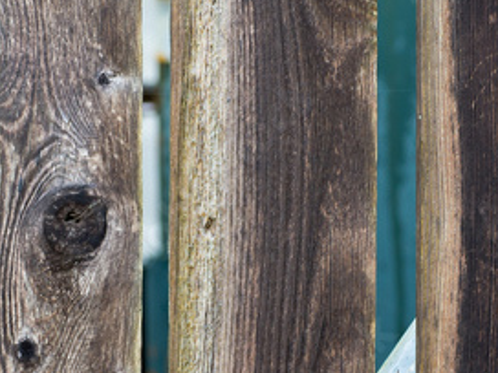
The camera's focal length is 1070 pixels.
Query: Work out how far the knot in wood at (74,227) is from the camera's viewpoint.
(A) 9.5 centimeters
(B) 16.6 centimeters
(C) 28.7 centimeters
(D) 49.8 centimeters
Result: D
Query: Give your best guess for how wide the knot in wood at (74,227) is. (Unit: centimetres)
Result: 3.0 centimeters
